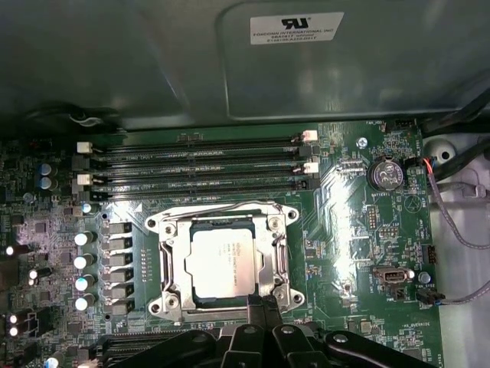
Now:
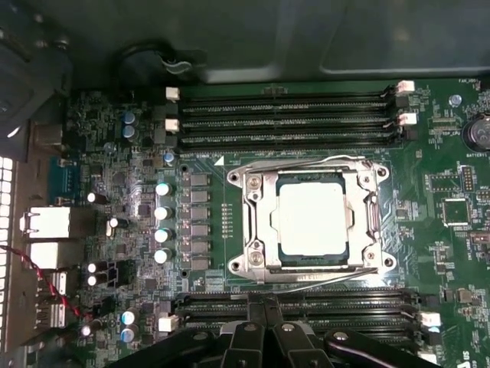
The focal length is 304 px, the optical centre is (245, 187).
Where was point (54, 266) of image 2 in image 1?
out of view
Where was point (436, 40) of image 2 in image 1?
[329, 97]
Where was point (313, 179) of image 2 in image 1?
[225, 224]
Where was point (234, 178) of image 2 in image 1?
[152, 224]
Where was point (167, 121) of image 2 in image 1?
[79, 176]
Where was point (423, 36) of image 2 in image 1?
[315, 95]
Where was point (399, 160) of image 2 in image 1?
[309, 202]
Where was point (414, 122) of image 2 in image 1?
[316, 170]
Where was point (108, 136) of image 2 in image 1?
[28, 186]
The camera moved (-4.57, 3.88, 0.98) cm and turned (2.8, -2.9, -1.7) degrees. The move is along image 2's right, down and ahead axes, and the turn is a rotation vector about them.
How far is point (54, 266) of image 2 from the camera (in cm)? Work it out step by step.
Match in image 1: out of view, so can't triangulate
Estimated depth: about 16.4 cm
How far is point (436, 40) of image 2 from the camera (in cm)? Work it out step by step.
Match in image 1: (329, 97)
Lens distortion: small
Without the rotation = (329, 97) rotated by (-2.8, 2.9, 1.7) degrees = (347, 114)
Shift in x = 347 - 436 = -89 px
Pixels from centre = 347 - 245 = 102 px
Depth = (focal length * move right - pixels from centre * move ahead) / shift = (304 * (-4.57) - 102 * 0.98) / (-89) = (-1389.28 - 99.96) / (-89) = -1489.24 / (-89) = 16.7 cm
